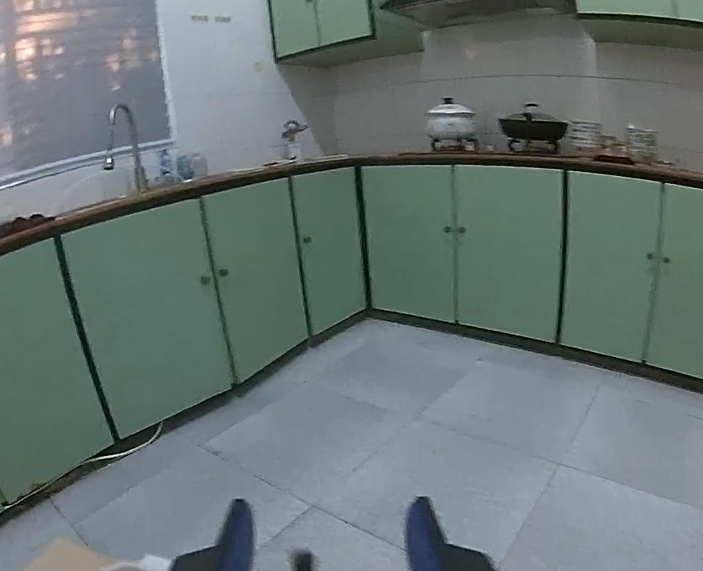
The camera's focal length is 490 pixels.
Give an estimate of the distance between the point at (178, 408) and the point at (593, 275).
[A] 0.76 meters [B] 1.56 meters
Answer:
B
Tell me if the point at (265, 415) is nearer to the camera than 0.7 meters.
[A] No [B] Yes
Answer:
A
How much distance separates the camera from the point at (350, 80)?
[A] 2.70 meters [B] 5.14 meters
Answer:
A
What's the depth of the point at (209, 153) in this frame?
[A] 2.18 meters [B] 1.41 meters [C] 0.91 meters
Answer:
A
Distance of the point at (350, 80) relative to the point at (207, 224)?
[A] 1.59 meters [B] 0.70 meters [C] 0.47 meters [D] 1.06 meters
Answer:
A
